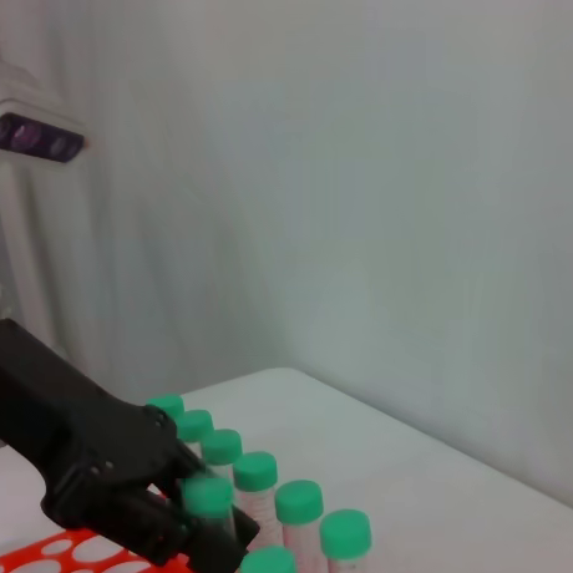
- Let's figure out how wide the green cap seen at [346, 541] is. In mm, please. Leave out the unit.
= 19
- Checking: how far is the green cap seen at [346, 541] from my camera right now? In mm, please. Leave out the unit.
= 282
